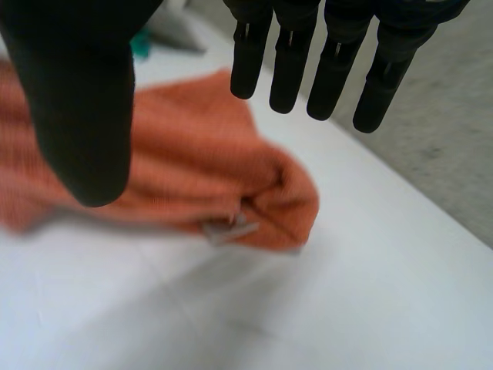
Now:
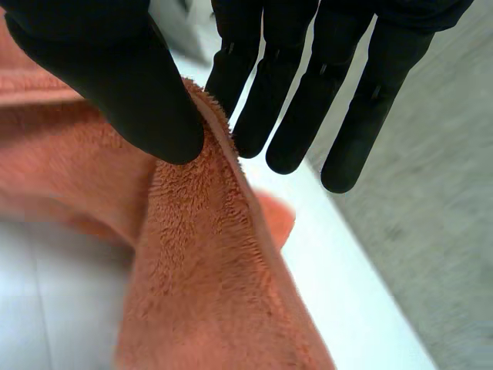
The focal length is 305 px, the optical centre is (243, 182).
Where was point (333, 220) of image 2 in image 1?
[368, 160]
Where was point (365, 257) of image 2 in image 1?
[409, 185]
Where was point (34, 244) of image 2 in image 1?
[134, 237]
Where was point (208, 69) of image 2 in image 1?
[205, 56]
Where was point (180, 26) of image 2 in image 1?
[169, 21]
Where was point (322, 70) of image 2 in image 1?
moved
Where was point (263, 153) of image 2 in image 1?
[283, 117]
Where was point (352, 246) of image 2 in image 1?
[393, 178]
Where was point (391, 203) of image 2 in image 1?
[419, 125]
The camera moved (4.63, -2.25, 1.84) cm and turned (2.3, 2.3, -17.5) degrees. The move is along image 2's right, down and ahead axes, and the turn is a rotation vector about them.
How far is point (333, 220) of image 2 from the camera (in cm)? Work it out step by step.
Same point in image 1: (368, 160)
Lens distortion: small
Corrected for the turn = (368, 160) rotated by (-2.3, -2.3, 17.5) degrees = (353, 208)
Parallax in x = 353 - 333 = 20 px
Pixels from centre = 353 - 243 = 110 px
Depth = (focal length * move right - pixels from centre * move ahead) / parallax = (305 * 4.63 - 110 * 1.84) / 20 = (1412.15 - 202.4) / 20 = 1209.75 / 20 = 60.5 cm
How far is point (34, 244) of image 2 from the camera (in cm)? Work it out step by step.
Same point in image 1: (134, 237)
Lens distortion: small
Corrected for the turn = (134, 237) rotated by (-2.3, -2.3, 17.5) degrees = (106, 212)
Parallax in x = 106 - 34 = 72 px
Pixels from centre = 106 - 243 = -137 px
Depth = (focal length * move right - pixels from centre * move ahead) / parallax = (305 * 4.63 - (-137) * 1.84) / 72 = (1412.15 - (-252.08)) / 72 = 1664.23 / 72 = 23.1 cm
